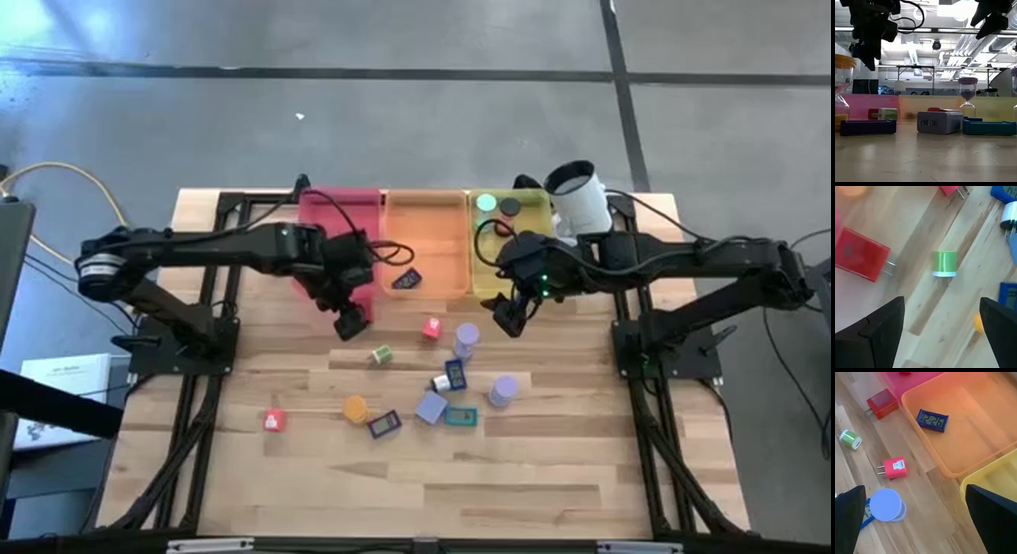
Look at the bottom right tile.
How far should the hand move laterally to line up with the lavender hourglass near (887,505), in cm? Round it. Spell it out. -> left by three centimetres
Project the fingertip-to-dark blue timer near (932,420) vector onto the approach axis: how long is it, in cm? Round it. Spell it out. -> twenty-eight centimetres
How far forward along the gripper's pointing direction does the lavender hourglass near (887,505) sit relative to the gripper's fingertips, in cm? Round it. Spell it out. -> ten centimetres
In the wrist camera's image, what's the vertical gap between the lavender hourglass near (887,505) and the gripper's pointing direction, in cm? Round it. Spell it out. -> down by eight centimetres
